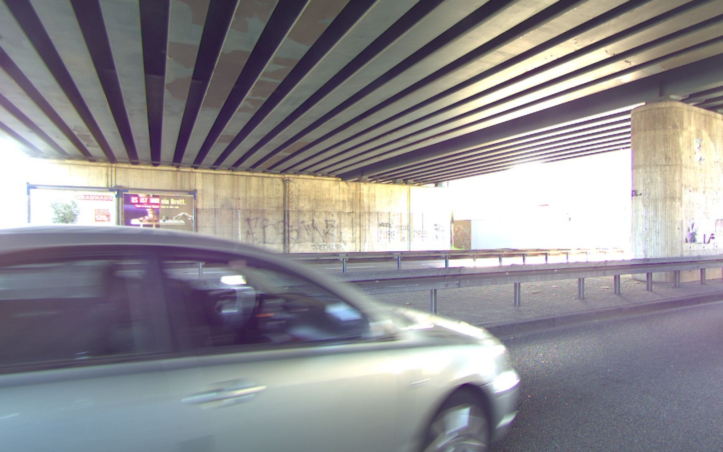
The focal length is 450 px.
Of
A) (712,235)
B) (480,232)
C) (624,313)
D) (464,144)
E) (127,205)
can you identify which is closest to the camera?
(624,313)

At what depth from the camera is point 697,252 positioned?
11.4 m

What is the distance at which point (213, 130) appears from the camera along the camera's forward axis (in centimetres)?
2101

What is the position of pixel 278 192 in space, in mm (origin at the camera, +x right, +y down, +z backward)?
(-5075, -1961, -27156)

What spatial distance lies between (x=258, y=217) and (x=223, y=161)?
378cm

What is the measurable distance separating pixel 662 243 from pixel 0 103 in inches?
771

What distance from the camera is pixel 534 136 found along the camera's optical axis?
19.9 meters

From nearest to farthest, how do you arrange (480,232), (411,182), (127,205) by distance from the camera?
1. (127,205)
2. (411,182)
3. (480,232)

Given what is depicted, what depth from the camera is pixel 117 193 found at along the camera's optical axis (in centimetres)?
2220

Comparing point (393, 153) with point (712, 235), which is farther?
point (393, 153)

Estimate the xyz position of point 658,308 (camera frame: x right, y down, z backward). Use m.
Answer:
(5.60, 1.51, -8.78)

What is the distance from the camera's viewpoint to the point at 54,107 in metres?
13.4

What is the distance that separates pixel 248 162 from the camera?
2518 centimetres

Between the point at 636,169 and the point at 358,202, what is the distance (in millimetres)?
19191

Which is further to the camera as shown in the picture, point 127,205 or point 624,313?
point 127,205

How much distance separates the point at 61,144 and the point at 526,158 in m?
23.4

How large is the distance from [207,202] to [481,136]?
589 inches

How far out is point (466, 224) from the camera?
3735 cm

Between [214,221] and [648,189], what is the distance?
800 inches

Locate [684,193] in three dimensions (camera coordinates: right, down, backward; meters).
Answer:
(8.89, -0.87, -12.89)

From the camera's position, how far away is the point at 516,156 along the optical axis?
978 inches

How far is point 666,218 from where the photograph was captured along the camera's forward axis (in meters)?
12.6

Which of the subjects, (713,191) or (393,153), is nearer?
(713,191)
